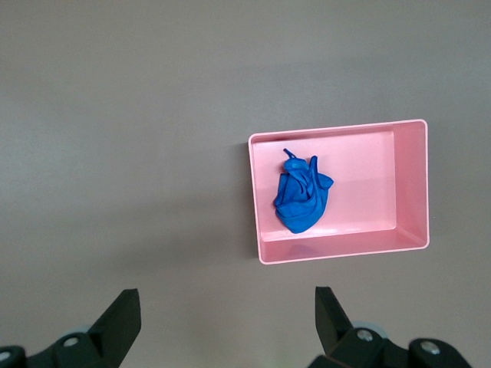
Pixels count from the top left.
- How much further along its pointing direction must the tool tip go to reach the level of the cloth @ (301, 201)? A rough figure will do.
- 43 cm.
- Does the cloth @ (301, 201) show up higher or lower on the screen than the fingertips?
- Higher.
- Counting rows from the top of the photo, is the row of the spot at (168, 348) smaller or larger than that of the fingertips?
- Larger.
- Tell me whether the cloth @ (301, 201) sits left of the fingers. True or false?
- False.
